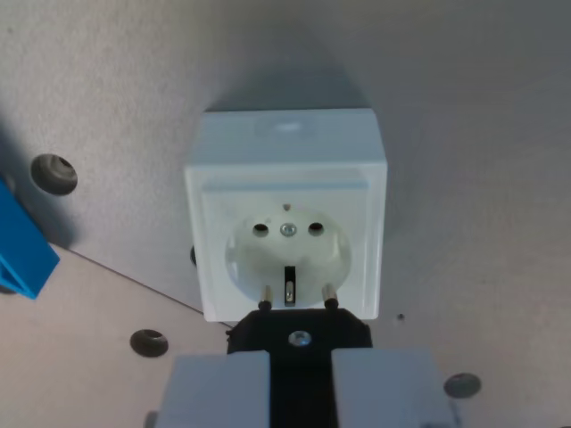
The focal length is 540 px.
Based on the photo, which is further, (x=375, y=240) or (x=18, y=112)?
(x=18, y=112)

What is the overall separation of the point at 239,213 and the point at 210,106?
2.07 inches

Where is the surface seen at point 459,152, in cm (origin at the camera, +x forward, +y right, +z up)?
(20.4, 6.5, 2.4)

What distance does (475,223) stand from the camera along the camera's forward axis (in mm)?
220

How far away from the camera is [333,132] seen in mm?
179

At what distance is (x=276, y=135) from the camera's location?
0.178 meters

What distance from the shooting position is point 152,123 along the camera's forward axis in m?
0.202

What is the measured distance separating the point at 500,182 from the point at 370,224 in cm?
7.4

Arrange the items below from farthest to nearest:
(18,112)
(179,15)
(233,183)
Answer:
(18,112) > (179,15) > (233,183)

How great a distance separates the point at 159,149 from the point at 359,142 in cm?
8.0

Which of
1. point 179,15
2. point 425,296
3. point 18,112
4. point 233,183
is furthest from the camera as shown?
point 425,296

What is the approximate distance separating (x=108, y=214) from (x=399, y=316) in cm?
13.3

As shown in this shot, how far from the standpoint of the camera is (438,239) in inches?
8.81

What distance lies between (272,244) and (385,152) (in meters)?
0.057

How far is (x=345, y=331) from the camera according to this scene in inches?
4.66

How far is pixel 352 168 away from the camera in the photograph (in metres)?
0.159

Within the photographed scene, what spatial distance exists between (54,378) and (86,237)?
88mm

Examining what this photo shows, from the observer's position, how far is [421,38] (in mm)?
184

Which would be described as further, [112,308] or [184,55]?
[112,308]

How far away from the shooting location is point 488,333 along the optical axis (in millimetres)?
249

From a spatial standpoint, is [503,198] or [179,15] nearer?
[179,15]

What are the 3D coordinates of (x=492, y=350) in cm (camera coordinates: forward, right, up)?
(25.4, 9.6, -6.3)

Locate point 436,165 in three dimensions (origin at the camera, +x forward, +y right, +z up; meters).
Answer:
(0.207, 0.057, 0.019)
